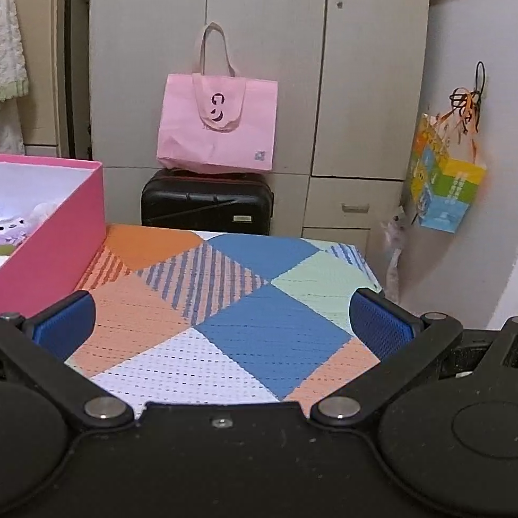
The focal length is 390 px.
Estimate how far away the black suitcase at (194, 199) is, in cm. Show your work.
Actual span ≈ 34.8 cm
Edge pixels: (141, 196), (272, 205)
Span in the image = √((272 - 141)² + (205 - 196)²) = 131 px
Depth = focal length × actual span / span in the image = 390 × 34.8 / 131 = 103.6 cm
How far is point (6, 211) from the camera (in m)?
0.518
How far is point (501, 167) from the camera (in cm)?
69.6
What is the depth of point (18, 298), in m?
0.299
